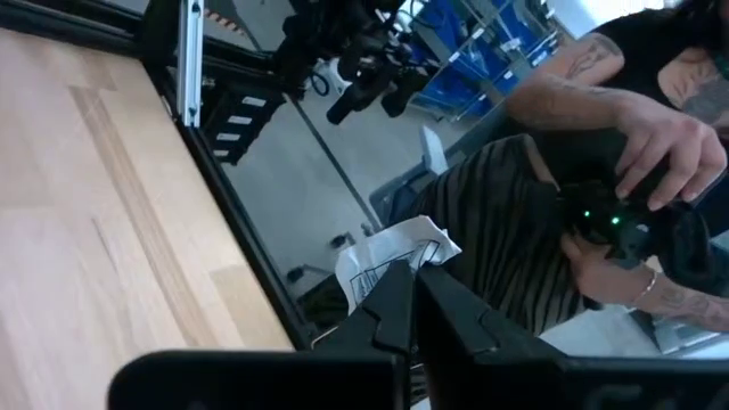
farther from camera: the spot at pixel (705, 171) or the white packet at (387, 261)? Use a full sentence. -> Between the spot at pixel (705, 171) and the white packet at (387, 261), the more distant from the lens is the spot at pixel (705, 171).
What's the distance from my viewpoint to the spot at pixel (477, 19)? Use a full sentence. -> The depth at the spot at pixel (477, 19) is 3.230 m.
What's farther from the viewpoint: the spot at pixel (267, 341) or the spot at pixel (158, 106)? Use a full sentence. -> Of the spot at pixel (267, 341) and the spot at pixel (158, 106), the more distant from the viewpoint is the spot at pixel (158, 106).
Please tell me whether the spot at pixel (67, 238) or the spot at pixel (121, 149) is farther from the camera. Use a full sentence. -> Measured from the camera, the farther of the spot at pixel (67, 238) and the spot at pixel (121, 149) is the spot at pixel (121, 149).
How far are the spot at pixel (303, 196) and the white packet at (387, 261) from each other? Use a full sentence. -> From the spot at pixel (303, 196) to the white packet at (387, 261) it is 1.660 m.
